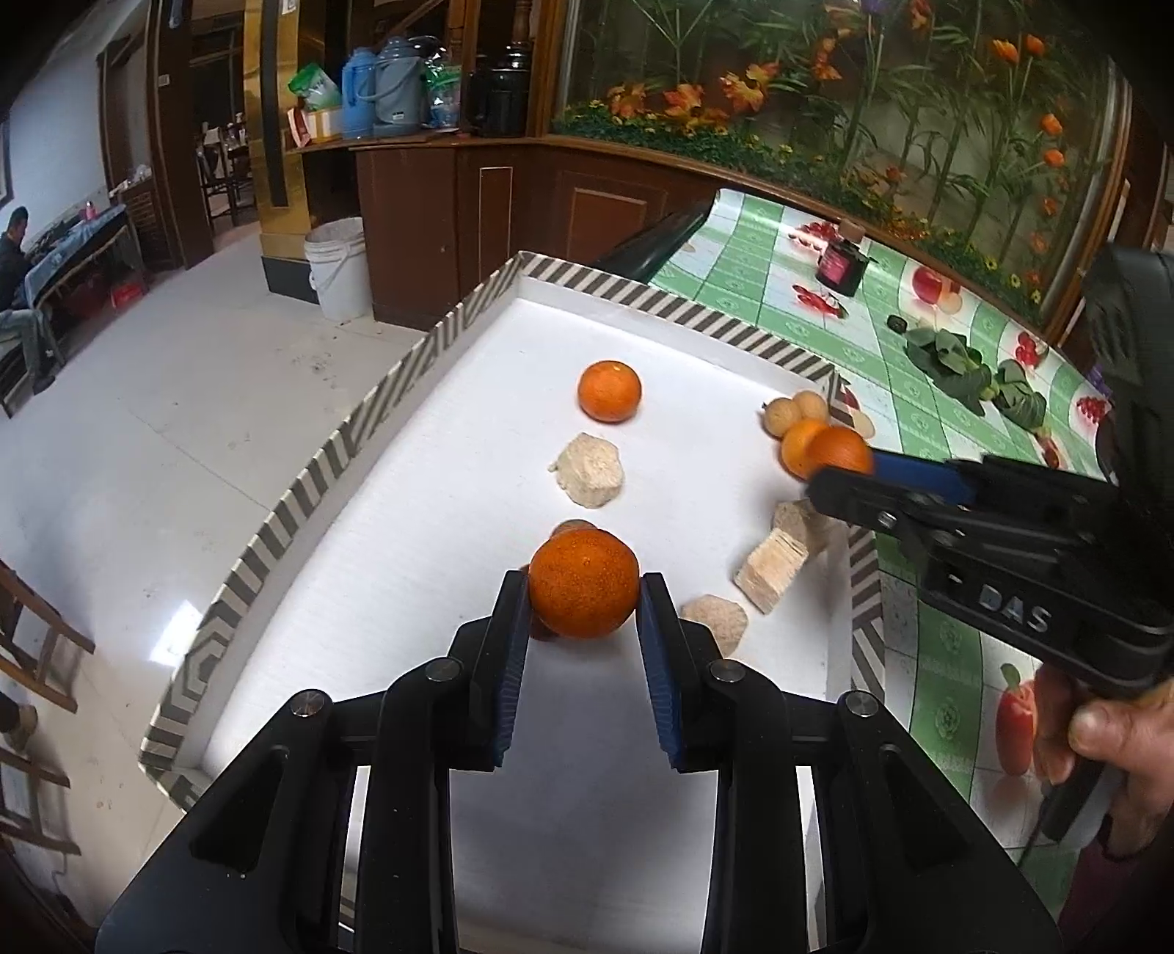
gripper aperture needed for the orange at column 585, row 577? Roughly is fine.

My estimate is 3 centimetres.

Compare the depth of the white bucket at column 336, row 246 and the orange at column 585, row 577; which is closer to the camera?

Going with the orange.

